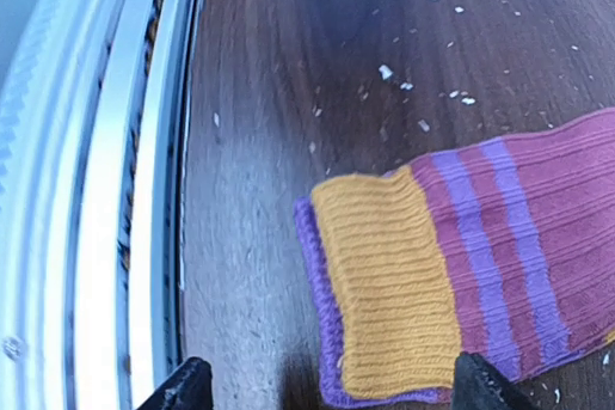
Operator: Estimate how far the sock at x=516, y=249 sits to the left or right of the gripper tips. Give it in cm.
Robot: 6.3 centimetres right.
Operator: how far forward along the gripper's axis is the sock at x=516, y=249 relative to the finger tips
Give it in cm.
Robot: About 4.2 centimetres.
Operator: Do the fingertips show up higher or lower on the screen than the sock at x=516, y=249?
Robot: Lower.
